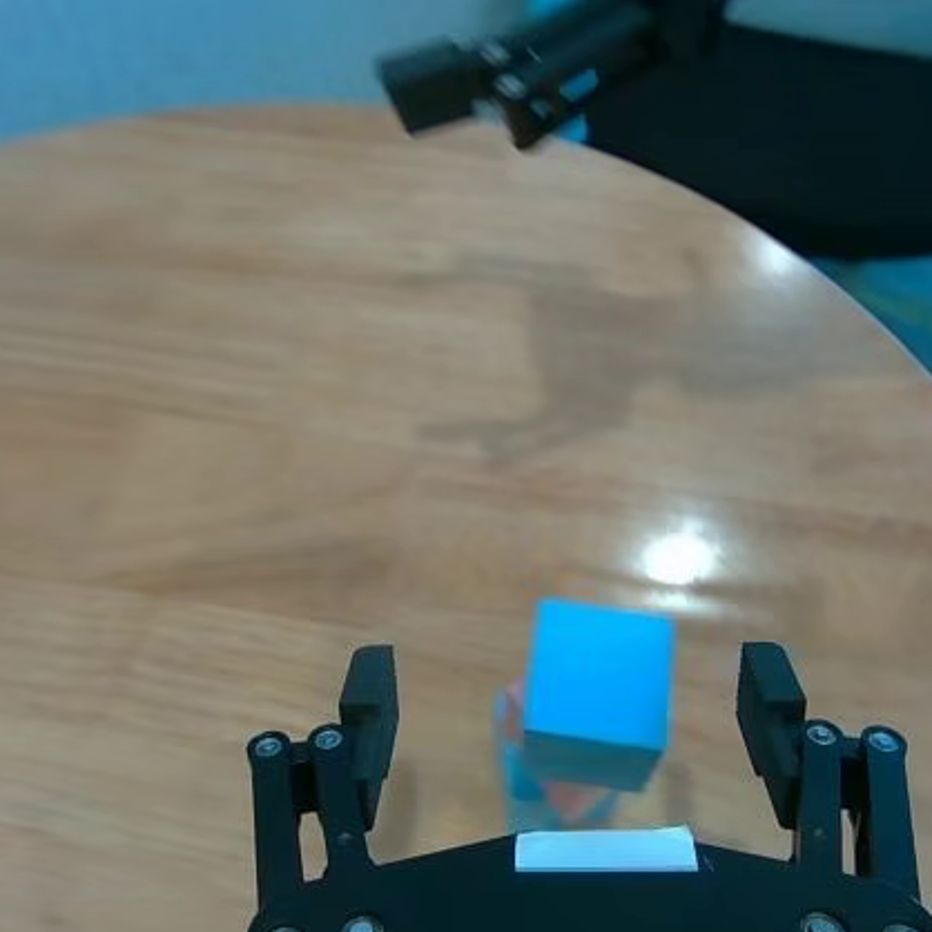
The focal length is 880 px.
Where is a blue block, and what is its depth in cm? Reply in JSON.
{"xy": [600, 665], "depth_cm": 18.5}
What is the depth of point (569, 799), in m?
0.22
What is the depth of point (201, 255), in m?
0.40
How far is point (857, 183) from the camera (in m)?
1.01
